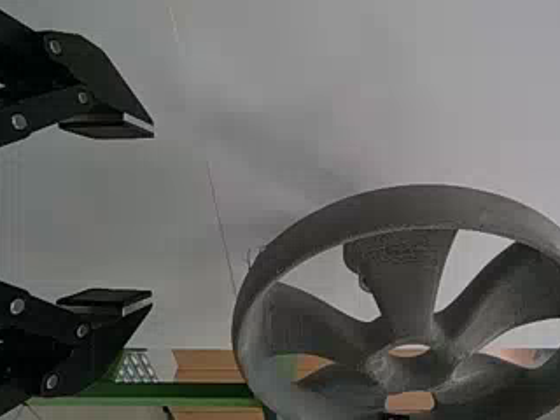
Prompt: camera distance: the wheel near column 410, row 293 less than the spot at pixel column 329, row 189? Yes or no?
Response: yes

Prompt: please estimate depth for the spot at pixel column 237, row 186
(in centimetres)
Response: 48.6 centimeters

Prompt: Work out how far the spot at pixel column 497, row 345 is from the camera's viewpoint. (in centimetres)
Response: 62.2 centimeters

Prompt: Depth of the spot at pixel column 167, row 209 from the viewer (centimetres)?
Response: 51.7 centimeters

